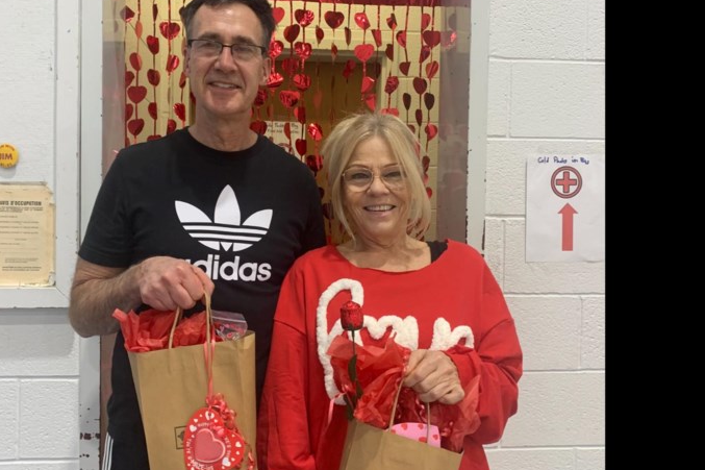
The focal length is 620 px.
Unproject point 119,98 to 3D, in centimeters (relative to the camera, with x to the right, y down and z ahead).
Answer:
(-68, -40, 180)

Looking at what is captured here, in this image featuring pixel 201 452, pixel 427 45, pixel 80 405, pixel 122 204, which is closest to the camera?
pixel 201 452

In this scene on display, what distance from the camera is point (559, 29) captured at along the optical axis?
1942mm

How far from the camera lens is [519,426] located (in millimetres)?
1893

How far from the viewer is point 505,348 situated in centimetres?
135

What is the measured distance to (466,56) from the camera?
6.19 feet

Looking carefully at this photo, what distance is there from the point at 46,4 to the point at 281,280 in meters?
1.04

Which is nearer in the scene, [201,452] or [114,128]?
[201,452]

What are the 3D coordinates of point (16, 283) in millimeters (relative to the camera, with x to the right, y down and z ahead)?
(-931, 134, 1655)

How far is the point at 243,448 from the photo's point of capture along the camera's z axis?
3.87 ft

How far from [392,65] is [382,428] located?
1.18 m

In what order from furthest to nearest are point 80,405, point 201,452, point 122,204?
point 80,405 → point 122,204 → point 201,452

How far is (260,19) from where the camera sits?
1.45 metres

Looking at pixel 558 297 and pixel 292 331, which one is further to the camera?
pixel 558 297

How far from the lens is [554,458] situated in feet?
6.28

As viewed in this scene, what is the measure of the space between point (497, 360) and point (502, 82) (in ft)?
3.00

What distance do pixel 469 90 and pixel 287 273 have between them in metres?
0.85

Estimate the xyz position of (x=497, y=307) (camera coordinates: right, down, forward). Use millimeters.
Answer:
(314, 160, 1389)

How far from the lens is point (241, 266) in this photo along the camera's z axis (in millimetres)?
1366

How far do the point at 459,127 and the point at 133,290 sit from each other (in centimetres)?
110

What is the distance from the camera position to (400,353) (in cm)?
116

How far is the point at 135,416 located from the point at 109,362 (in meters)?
0.40

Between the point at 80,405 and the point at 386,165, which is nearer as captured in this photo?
the point at 386,165
